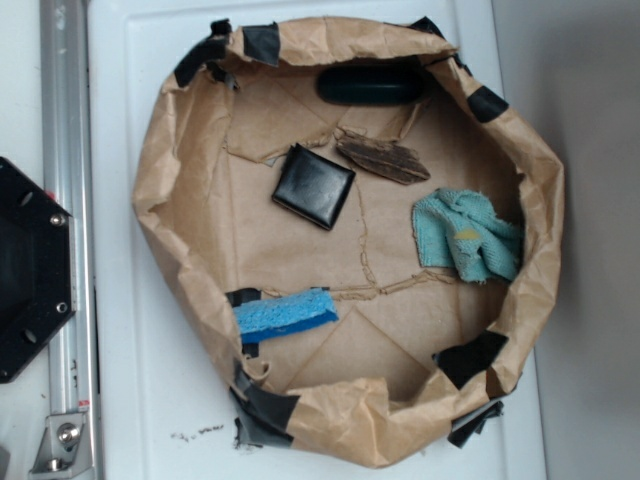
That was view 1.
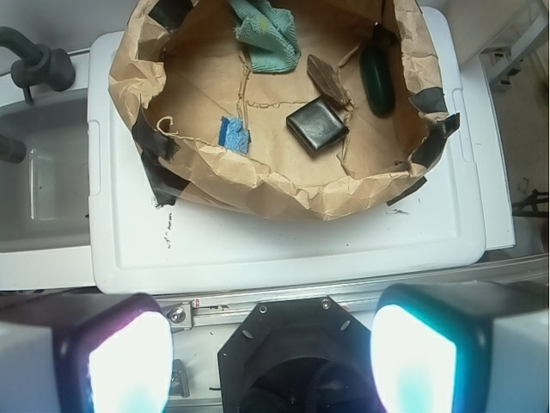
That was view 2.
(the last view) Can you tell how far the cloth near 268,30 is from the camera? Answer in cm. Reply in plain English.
I'd say 29.1 centimetres.
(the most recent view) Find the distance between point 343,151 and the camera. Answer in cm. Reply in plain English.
It's 31.0 centimetres away.
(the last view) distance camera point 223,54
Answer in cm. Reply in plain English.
It's roughly 31.8 centimetres from the lens.
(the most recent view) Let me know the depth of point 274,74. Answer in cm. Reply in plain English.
Roughly 31.6 centimetres.
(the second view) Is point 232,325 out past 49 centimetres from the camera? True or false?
False.
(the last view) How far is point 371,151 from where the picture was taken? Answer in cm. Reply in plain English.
Approximately 30.5 centimetres.
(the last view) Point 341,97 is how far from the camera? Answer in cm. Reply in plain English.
The depth is 30.2 centimetres.
